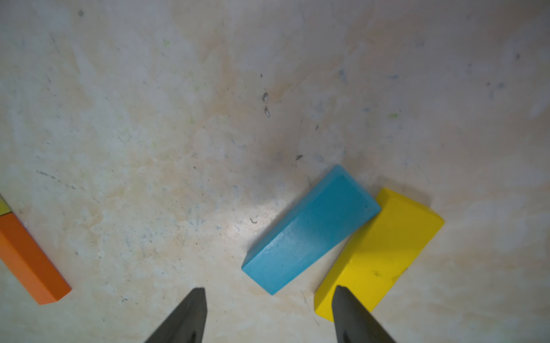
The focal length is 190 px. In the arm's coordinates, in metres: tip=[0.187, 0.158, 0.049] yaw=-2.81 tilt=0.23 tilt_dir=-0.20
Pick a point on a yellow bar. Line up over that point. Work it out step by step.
Yellow bar: pixel (382, 248)
Spot straight below the gripper: (280, 255)
Gap right in the picture ≈ 0.056 m
Gap up in the picture ≈ 0.012 m
Picture right, in the arm's axes = (cos(yaw), sin(yaw)) = (cos(-2.81), sin(-2.81)) = (-0.946, -0.326)
Picture up, in the arm's axes = (-sin(yaw), cos(yaw)) = (0.326, -0.946)
Move = gap right · picture right + gap up · picture up = 0.056 · (-0.946, -0.326) + 0.012 · (0.326, -0.946) = (-0.049, -0.030) m
New position = tip + move = (0.187, 0.158) + (-0.049, -0.030) = (0.138, 0.128) m
Length of the move = √((-0.049)² + (-0.030)²) = 0.057 m
Lined up already (within 0.02 m)? 0.057 ≥ 0.02, so no
